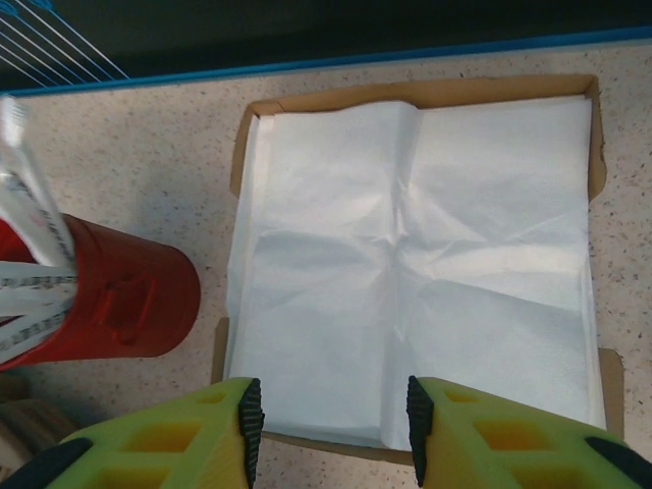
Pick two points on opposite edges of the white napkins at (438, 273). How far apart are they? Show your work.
Actual span ≈ 20.9 cm
Edges: (228, 283), (588, 267)
Apparent span = sqrt((588 - 228)^2 + (283 - 267)^2) = 360 px
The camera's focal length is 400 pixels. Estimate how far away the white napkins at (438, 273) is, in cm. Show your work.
Depth = focal length * actual span / apparent span = 400 * 20.9 / 360 = 23.2 cm
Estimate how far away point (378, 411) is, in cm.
21.6
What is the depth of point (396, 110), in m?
0.241
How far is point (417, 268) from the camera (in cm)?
22.8
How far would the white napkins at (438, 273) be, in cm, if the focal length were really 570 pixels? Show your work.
Depth = focal length * actual span / apparent span = 570 * 20.9 / 360 = 33.1 cm
